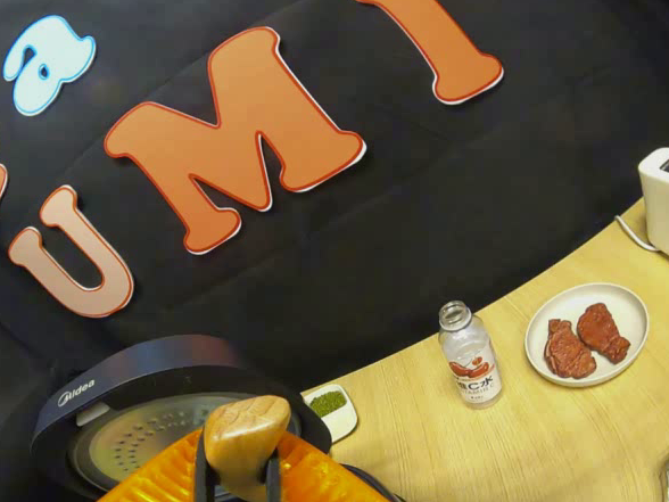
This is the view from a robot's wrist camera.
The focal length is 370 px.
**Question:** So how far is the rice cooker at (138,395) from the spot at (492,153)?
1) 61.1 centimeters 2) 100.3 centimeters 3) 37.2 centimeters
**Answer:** 1

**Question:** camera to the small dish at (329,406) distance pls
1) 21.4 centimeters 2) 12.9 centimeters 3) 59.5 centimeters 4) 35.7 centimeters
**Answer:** 3

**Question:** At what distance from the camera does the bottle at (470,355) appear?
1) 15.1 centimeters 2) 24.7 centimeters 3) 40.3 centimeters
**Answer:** 3

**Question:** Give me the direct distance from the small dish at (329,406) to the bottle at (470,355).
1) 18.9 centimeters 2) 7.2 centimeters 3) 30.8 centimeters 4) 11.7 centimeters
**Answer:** 3

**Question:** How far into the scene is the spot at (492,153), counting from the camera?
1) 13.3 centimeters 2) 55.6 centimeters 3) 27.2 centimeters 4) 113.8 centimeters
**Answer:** 2

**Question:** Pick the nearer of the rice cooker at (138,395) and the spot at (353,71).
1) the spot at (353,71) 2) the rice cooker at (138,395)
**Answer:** 2

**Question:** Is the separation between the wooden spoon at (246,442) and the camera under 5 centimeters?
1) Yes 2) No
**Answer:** 2

